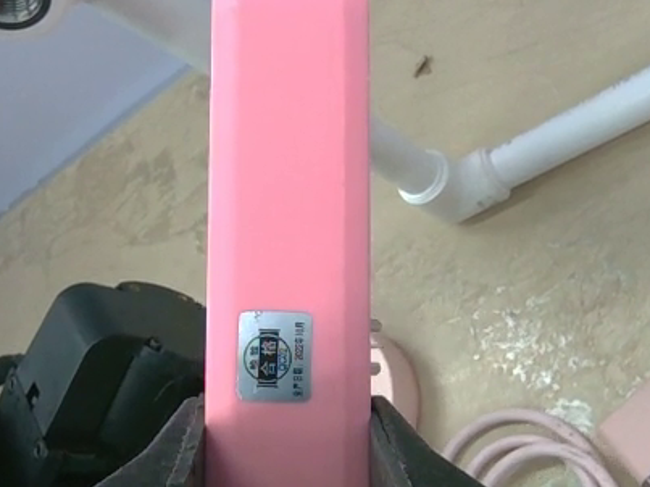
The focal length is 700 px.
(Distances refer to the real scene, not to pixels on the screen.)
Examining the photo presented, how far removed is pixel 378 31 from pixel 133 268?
0.313m

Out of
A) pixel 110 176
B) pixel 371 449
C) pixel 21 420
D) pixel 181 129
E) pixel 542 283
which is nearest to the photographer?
pixel 371 449

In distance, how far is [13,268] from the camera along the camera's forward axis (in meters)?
0.837

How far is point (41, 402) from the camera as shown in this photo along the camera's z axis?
0.752 feet

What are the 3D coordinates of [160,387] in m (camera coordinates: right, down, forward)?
(-0.056, 0.049, 0.233)

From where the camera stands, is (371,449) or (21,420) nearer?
(371,449)

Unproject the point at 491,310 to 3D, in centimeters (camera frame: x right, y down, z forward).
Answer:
(9.5, 3.9, 40.5)

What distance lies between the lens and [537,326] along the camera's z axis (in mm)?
383

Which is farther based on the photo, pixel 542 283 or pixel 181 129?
pixel 181 129

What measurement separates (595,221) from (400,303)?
128 millimetres

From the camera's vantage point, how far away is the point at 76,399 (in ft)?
0.731

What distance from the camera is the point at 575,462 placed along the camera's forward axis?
0.343m

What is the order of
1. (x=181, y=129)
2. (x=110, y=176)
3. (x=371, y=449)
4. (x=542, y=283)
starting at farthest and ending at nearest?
(x=110, y=176) > (x=181, y=129) > (x=542, y=283) > (x=371, y=449)

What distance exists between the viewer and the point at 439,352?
417 millimetres

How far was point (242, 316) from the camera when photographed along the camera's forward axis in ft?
0.398

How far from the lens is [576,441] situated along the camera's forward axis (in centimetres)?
34.7

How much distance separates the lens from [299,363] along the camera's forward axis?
0.120 meters

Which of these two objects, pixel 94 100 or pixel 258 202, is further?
pixel 94 100

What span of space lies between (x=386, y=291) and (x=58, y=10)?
284mm

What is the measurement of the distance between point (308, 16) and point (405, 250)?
0.334 metres

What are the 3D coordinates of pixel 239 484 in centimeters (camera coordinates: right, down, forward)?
(-1.4, 4.1, 11.5)

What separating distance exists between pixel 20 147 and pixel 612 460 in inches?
29.85

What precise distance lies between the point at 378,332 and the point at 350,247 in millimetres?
325
